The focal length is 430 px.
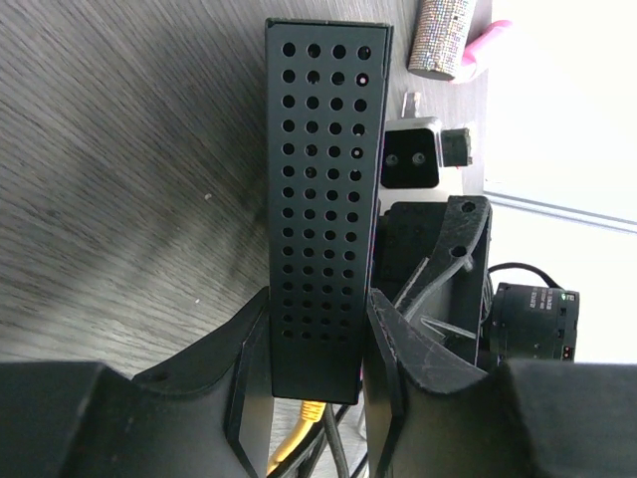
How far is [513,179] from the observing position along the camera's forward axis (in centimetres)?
93.0

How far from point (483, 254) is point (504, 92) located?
0.582m

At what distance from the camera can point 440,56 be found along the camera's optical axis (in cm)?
32.2

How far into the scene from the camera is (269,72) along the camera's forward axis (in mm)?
97

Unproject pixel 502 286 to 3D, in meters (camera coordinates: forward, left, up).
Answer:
(0.300, -0.129, -0.033)

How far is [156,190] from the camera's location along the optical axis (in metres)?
0.151

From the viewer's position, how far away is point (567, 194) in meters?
0.900

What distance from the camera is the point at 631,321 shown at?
0.839m

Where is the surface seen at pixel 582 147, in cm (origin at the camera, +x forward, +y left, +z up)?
(75.3, -47.1, 16.2)

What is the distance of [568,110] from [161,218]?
2.405 feet

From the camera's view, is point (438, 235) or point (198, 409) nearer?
point (198, 409)

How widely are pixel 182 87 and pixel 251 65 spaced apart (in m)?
0.040

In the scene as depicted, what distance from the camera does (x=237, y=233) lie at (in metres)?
0.199

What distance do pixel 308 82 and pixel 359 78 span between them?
0.039ft

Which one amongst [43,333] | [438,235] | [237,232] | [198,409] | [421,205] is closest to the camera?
[198,409]

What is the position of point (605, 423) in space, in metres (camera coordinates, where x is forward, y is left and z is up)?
(0.031, -0.021, -0.013)

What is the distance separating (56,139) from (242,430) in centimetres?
9.3

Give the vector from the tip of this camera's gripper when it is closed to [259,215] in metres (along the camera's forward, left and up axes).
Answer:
(0.063, 0.028, 0.030)

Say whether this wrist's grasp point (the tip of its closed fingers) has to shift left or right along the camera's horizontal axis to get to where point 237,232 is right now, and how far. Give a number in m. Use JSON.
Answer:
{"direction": "left", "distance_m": 0.036}

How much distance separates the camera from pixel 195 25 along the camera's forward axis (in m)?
0.148

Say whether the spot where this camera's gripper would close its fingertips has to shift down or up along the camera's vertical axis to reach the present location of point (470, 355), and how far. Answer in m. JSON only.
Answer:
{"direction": "down", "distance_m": 0.042}

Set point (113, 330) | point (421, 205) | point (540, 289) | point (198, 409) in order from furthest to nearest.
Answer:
point (540, 289) → point (421, 205) → point (113, 330) → point (198, 409)

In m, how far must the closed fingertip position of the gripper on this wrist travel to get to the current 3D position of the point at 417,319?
0.068

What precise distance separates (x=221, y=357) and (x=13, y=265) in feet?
0.237

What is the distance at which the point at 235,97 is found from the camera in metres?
0.175

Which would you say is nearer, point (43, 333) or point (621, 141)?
point (43, 333)

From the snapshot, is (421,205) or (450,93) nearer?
(421,205)
